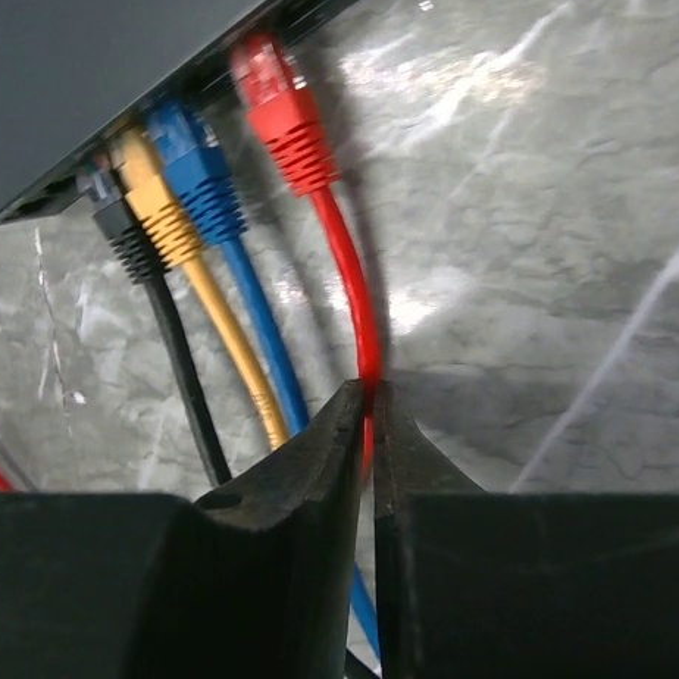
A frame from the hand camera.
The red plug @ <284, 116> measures 15 millimetres across.
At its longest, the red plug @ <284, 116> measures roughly 34 millimetres.
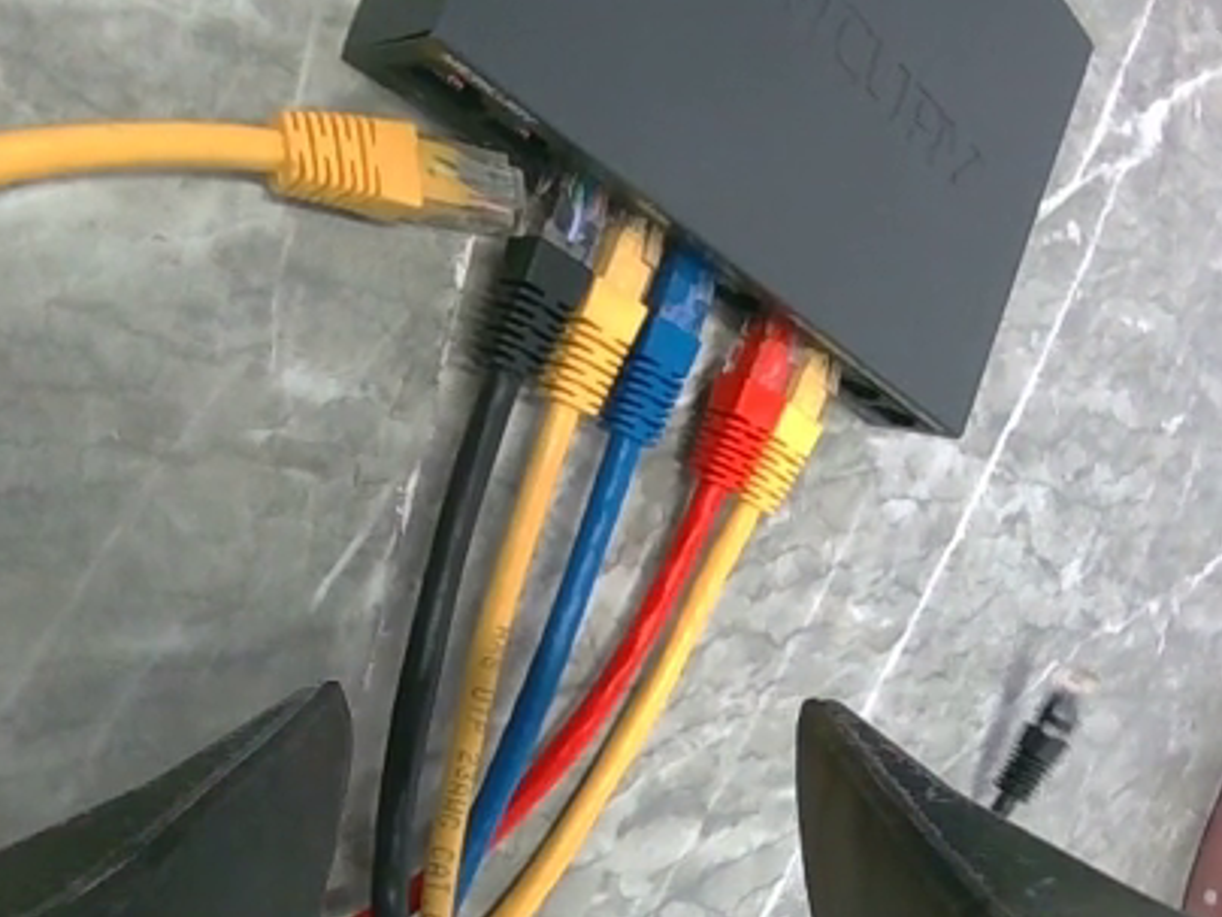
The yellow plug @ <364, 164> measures 14 millimetres across.
